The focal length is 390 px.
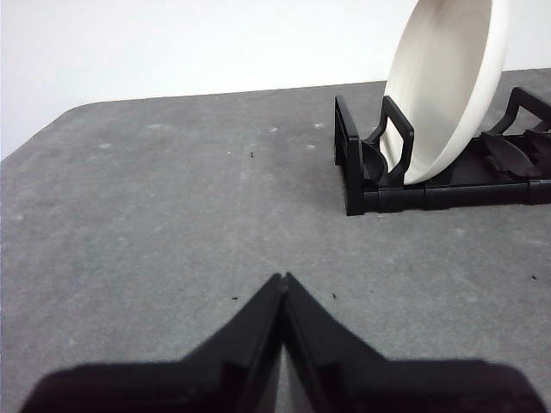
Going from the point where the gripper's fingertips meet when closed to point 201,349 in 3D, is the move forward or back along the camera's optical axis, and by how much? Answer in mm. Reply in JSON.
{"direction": "back", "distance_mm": 40}

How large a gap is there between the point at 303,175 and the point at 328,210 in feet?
0.244

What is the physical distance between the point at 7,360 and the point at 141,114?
1.535 feet

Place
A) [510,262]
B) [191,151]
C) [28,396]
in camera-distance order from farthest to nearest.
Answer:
1. [191,151]
2. [510,262]
3. [28,396]

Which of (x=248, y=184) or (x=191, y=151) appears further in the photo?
(x=191, y=151)

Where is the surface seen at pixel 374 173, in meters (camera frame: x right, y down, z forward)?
(0.092, -0.034, 0.389)

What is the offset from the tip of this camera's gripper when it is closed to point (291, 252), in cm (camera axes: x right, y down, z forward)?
(0.7, 0.8, 20.1)

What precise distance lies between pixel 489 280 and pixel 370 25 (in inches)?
20.37

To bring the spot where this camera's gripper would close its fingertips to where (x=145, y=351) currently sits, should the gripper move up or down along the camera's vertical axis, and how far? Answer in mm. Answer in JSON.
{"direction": "down", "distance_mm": 63}

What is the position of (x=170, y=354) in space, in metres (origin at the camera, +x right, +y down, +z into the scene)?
(-0.070, 0.094, 0.249)

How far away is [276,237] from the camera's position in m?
0.342

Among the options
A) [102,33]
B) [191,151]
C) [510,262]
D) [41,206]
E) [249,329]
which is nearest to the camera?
[249,329]

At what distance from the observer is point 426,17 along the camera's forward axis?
39.3cm

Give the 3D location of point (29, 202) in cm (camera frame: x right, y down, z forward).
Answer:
(-27.0, -0.5, 42.2)

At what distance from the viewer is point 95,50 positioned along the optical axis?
0.672m

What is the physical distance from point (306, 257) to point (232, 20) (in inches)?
19.46

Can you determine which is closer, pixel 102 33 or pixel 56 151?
pixel 56 151

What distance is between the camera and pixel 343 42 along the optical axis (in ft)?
2.207

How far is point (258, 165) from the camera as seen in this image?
0.459 metres

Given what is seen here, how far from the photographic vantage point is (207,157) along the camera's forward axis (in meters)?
0.486

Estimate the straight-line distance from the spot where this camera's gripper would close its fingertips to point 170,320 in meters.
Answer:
0.175

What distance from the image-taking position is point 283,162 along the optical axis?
0.462m

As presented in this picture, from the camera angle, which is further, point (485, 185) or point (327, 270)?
point (485, 185)

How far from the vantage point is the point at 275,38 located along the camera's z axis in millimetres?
666

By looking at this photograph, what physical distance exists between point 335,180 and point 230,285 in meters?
0.180

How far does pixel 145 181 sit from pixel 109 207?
0.056m

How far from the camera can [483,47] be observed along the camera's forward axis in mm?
260
